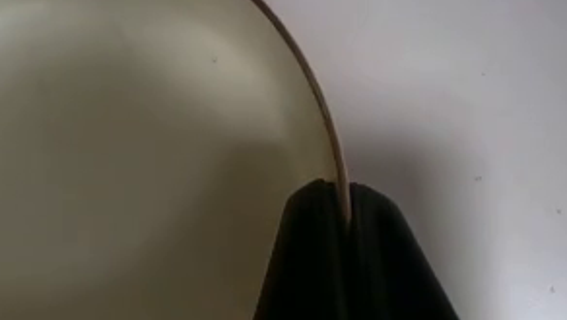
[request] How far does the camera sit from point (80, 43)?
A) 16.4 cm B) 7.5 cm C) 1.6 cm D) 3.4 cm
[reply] A
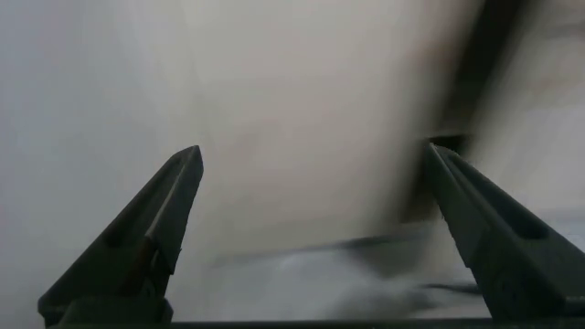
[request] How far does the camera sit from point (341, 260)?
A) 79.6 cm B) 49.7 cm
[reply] A
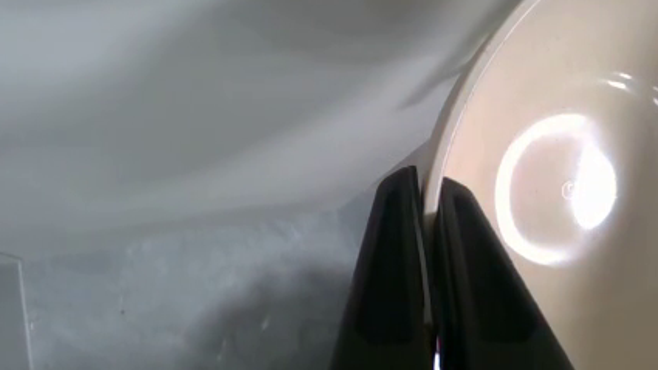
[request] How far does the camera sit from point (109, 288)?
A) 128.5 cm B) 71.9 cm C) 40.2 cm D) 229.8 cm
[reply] B
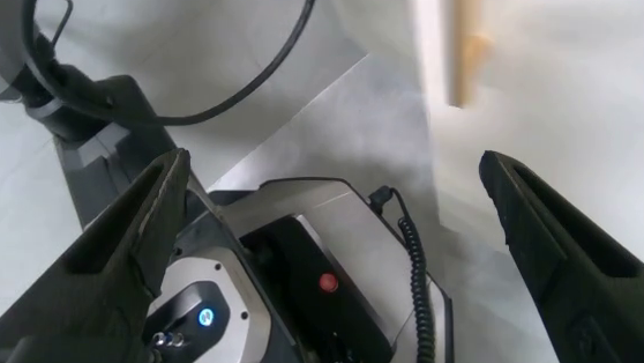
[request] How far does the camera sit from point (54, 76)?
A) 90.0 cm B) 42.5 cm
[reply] B
